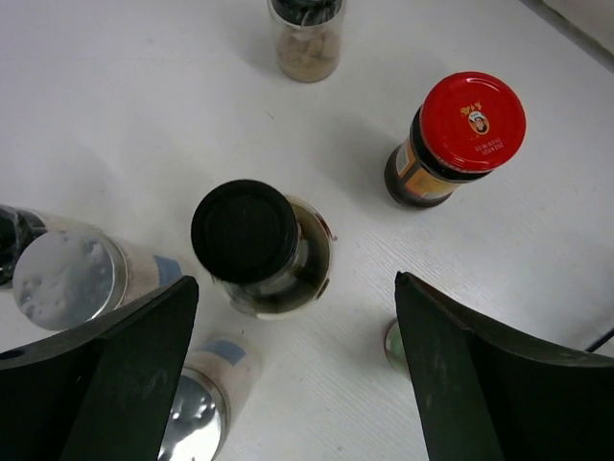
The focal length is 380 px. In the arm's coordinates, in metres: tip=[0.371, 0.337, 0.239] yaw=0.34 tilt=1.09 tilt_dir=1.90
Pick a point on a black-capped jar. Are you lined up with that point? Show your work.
Black-capped jar: at (263, 244)
Going straight down, the gripper lands at: (295, 282)
Error right in the image ≈ -0.008 m
Error up in the image ≈ 0.006 m
Image right, in the arm's axes = (cos(yaw), sin(yaw)) = (cos(0.34), sin(0.34)) = (0.943, 0.333)
Image up, in the arm's axes = (-sin(yaw), cos(yaw)) = (-0.333, 0.943)
Move = error right · image right + error up · image up = -0.008 · (0.943, 0.333) + 0.006 · (-0.333, 0.943) = (-0.010, 0.003) m
Target = tip + move = (0.371, 0.337) + (-0.010, 0.003) = (0.361, 0.340) m
Length of the move = √((-0.010)² + 0.003²) = 0.010 m
Lined up (within 0.02 m)? 0.010 < 0.02, so yes
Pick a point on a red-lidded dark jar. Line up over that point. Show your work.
Red-lidded dark jar: at (467, 130)
Going straight down, the gripper lands at: (295, 282)
Error right in the image ≈ 0.105 m
Error up in the image ≈ 0.098 m
Image right, in the arm's axes = (cos(yaw), sin(yaw)) = (cos(0.34), sin(0.34)) = (0.943, 0.333)
Image up, in the arm's axes = (-sin(yaw), cos(yaw)) = (-0.333, 0.943)
Move = error right · image right + error up · image up = 0.105 · (0.943, 0.333) + 0.098 · (-0.333, 0.943) = (0.066, 0.127) m
Target = tip + move = (0.371, 0.337) + (0.066, 0.127) = (0.437, 0.464) m
Length of the move = √(0.066² + 0.127²) = 0.143 m
Lined up before the move (within 0.02 m)? 0.143 ≥ 0.02, so no
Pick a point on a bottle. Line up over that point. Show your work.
Bottle: at (305, 24)
Going straight down, the gripper lands at: (295, 282)
Error right in the image ≈ 0.004 m
Error up in the image ≈ 0.207 m
Image right, in the arm's axes = (cos(yaw), sin(yaw)) = (cos(0.34), sin(0.34)) = (0.943, 0.333)
Image up, in the arm's axes = (-sin(yaw), cos(yaw)) = (-0.333, 0.943)
Move = error right · image right + error up · image up = 0.004 · (0.943, 0.333) + 0.207 · (-0.333, 0.943) = (-0.065, 0.197) m
Target = tip + move = (0.371, 0.337) + (-0.065, 0.197) = (0.306, 0.534) m
Length of the move = √((-0.065)² + 0.197²) = 0.207 m
Lined up before the move (within 0.02 m)? 0.207 ≥ 0.02, so no
